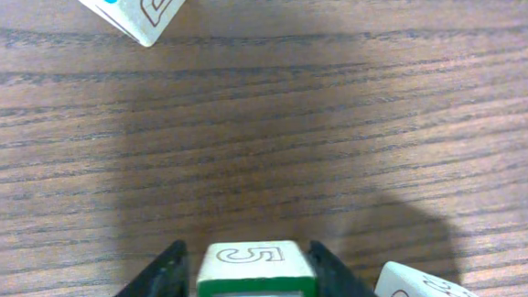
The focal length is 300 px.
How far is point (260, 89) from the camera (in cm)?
10.4
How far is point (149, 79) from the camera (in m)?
0.103
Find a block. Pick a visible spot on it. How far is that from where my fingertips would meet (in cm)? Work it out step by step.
Where the fingertips would meet: at (240, 257), depth ≈ 9.5 cm
Block: at (256, 280), depth ≈ 7.0 cm
Ahead = object depth − fingertip depth = 7.0 − 9.5 = -2.5 cm
Right of the fingertips ≈ 0.4 cm
Down from the fingertips ≈ -0.3 cm
Total distance = √(ahead² + right² + down²) = √((-2.5)² + 0.4² + (-0.3)²) = 2.5 cm
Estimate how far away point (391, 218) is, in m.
0.104
